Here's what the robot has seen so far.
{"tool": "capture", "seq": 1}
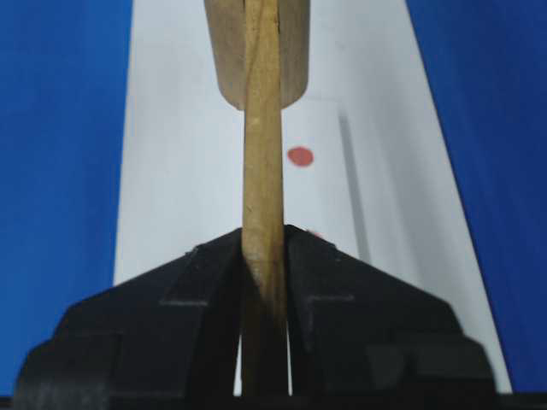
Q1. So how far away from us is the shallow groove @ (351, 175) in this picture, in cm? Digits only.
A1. 36.8

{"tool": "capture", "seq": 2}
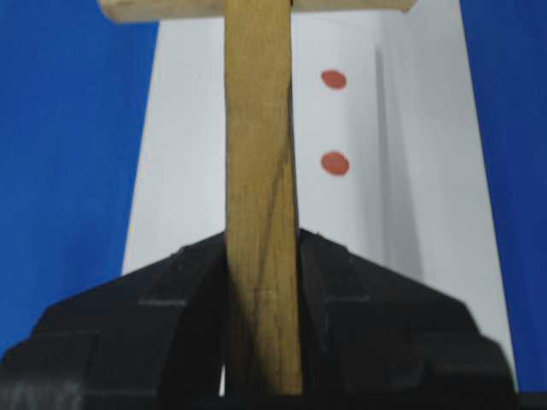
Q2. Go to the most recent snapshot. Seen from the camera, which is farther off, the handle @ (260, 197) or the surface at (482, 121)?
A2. surface at (482, 121)

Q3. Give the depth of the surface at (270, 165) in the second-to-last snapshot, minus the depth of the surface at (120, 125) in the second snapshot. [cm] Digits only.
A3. -18.9

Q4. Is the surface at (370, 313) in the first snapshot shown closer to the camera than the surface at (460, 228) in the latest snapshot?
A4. Yep

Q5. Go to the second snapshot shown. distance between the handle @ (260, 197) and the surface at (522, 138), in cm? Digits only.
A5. 31.7

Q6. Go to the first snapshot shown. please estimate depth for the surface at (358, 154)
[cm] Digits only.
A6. 37.7

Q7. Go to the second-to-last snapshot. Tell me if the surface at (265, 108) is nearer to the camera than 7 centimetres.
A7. Nope

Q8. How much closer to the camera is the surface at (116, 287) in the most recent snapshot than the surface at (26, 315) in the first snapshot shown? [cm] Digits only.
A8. 20.5

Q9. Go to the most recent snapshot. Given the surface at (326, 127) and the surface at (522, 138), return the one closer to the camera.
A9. surface at (326, 127)

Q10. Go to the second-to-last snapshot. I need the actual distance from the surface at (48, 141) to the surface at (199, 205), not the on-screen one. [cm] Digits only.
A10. 10.7

